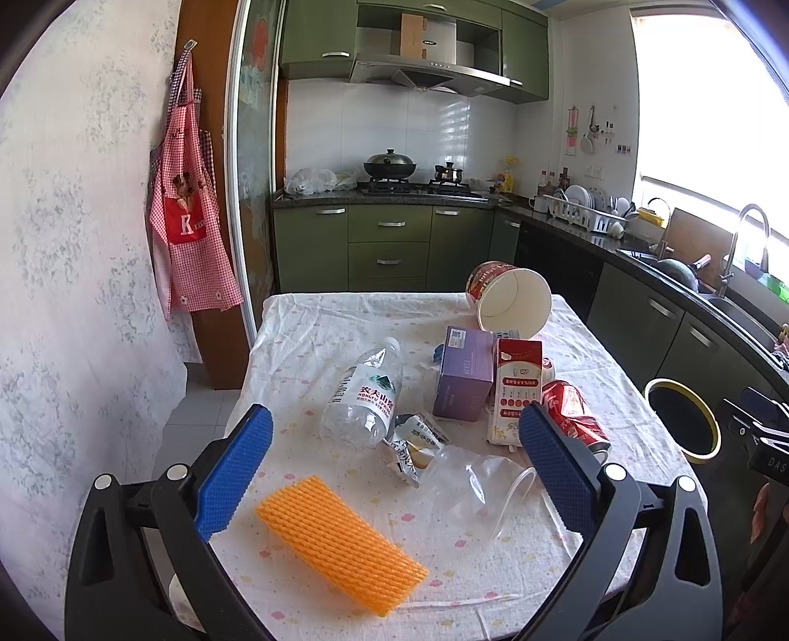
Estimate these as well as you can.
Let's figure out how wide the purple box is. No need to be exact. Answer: roughly 56 mm
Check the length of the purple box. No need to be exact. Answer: roughly 106 mm
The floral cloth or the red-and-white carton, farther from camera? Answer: the floral cloth
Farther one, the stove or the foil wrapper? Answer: the stove
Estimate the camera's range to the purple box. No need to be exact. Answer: roughly 297 mm
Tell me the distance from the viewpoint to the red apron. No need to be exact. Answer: roughly 793 mm
